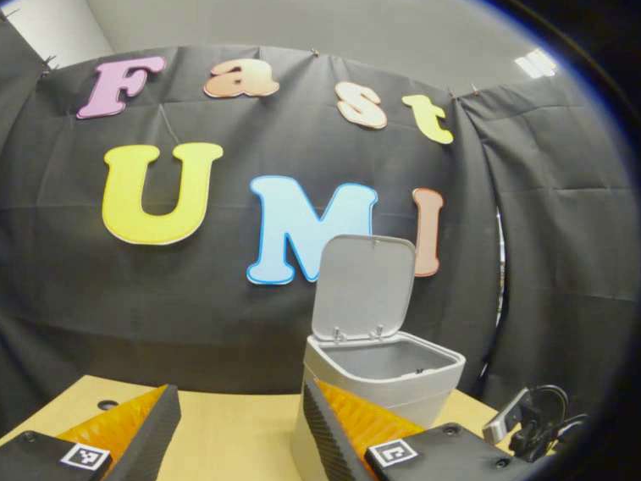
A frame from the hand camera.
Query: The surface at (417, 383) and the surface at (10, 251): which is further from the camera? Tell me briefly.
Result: The surface at (10, 251), by depth.
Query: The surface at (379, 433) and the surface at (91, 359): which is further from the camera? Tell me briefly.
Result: The surface at (91, 359), by depth.
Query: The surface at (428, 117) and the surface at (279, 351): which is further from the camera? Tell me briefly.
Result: The surface at (428, 117), by depth.
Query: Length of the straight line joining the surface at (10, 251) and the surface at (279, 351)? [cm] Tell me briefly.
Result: Close to 87.5 centimeters.
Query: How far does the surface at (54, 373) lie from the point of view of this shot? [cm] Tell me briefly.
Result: 39.7 centimeters.
